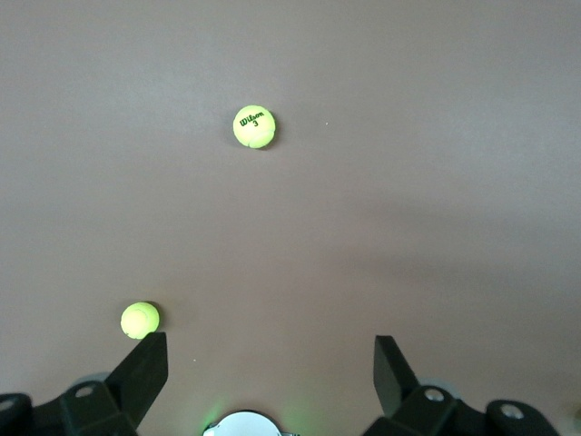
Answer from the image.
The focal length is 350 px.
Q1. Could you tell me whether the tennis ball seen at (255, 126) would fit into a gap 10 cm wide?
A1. yes

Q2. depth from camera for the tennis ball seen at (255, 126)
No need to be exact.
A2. approximately 56 cm

